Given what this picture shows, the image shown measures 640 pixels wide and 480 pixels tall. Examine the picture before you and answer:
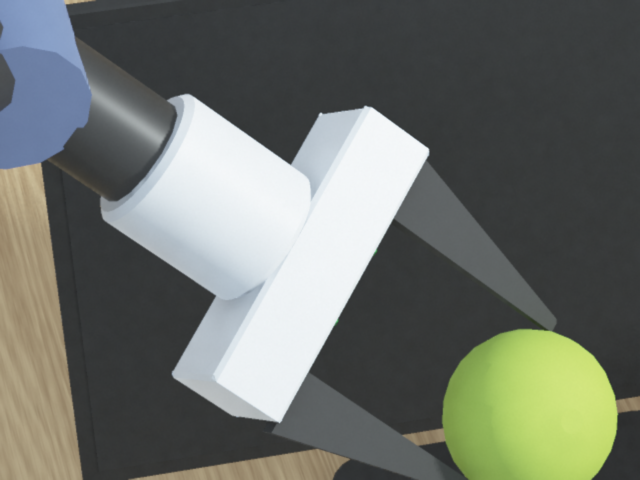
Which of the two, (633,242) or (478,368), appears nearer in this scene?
(478,368)

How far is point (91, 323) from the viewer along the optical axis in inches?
44.86

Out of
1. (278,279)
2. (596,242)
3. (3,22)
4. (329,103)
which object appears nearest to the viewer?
(3,22)

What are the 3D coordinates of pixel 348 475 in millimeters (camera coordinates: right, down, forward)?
(17, 142, 1377)

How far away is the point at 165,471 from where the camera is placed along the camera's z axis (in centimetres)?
122.9

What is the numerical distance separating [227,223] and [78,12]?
0.15 m

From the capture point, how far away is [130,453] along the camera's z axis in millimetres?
1212

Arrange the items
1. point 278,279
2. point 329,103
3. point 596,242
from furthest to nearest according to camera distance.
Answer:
point 596,242 > point 329,103 > point 278,279

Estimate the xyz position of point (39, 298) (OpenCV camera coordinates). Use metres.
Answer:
(-0.184, 0.038, 1.502)

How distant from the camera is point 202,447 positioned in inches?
48.05

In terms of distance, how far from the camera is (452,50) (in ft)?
3.49

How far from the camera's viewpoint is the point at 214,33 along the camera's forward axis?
1.03 m

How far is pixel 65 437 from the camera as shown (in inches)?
55.71

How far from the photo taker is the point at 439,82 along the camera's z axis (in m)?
1.08

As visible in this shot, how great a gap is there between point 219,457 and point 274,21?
0.968ft

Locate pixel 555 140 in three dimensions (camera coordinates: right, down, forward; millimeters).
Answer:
(115, -49, 1117)

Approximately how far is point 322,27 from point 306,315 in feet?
0.55

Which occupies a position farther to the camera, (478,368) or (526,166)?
(526,166)

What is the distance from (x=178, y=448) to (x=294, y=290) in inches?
12.23

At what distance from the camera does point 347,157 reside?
0.94 metres

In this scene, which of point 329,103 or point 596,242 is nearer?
point 329,103

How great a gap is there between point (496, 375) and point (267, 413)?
0.351 feet
